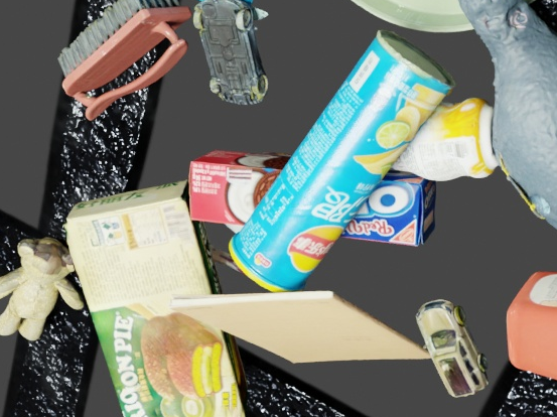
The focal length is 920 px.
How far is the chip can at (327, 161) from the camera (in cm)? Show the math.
Opposite edges: (420, 52), (254, 283)
Physical size across the view ≈ 21.9 cm
Apparent size = √((420 − 254)² + (283 − 52)²) = 284 px
Depth = focal length × physical size / apparent size = 920 × 21.9 / 284 = 70.9 cm
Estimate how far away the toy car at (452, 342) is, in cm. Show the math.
Opposite edges: (429, 301), (473, 395)
Physical size across the view ≈ 9.3 cm
Apparent size = √((473 − 429)² + (395 − 301)²) = 104 px
Depth = focal length × physical size / apparent size = 920 × 9.3 / 104 = 82.3 cm
